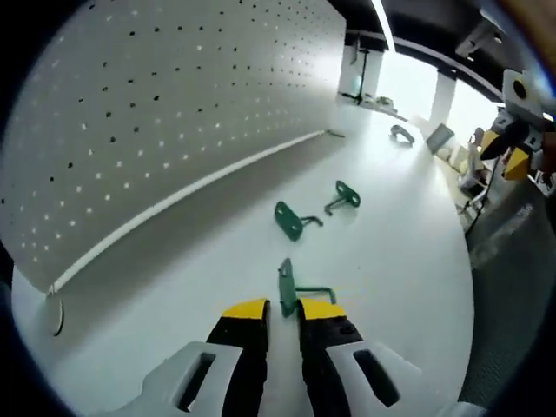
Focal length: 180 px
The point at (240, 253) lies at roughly 6 in from the camera.
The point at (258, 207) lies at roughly 8 in from the camera.
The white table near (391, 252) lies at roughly 7 in from the camera.
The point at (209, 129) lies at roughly 8 in from the camera.
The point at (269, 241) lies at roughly 7 in from the camera.
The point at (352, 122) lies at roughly 27 in from the camera.
